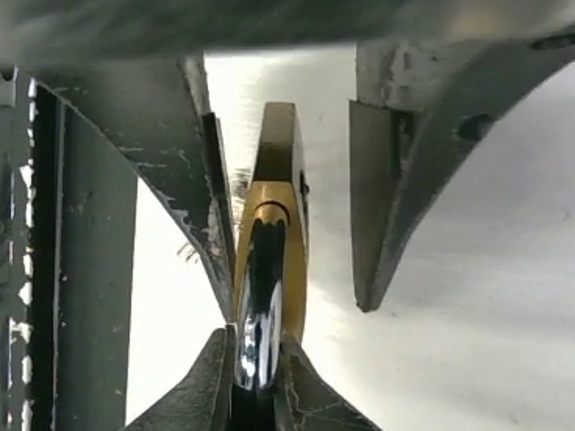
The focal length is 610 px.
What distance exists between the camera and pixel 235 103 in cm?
22.3

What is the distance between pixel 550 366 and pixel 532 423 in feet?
0.07

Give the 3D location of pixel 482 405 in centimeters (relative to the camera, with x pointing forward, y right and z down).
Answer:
(21.0, 6.8, 6.6)

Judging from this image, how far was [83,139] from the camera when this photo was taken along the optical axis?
9.56 inches

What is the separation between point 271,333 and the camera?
115 mm

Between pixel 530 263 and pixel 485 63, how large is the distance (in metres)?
0.12

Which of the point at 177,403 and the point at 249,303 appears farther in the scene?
the point at 249,303

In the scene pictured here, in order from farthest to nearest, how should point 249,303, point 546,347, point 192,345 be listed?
point 192,345
point 546,347
point 249,303

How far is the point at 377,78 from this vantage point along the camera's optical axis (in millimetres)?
133

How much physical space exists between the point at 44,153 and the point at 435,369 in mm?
172

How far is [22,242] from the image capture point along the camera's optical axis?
0.25 m

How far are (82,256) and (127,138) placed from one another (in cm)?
15.1

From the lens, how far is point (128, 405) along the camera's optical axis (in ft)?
0.79

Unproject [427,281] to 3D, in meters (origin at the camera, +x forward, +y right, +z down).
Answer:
(0.211, 0.048, 0.023)

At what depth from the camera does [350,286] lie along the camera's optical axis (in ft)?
0.71

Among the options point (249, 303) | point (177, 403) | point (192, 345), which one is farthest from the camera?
point (192, 345)

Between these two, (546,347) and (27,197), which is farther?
(27,197)

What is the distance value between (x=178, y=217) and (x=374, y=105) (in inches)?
1.98

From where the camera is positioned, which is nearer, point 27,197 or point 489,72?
point 489,72

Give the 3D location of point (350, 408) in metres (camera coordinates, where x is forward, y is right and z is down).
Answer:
(0.092, 0.010, 0.030)

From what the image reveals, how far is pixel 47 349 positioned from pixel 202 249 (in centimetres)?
14.4

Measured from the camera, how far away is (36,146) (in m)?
0.24

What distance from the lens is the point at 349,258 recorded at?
217 mm
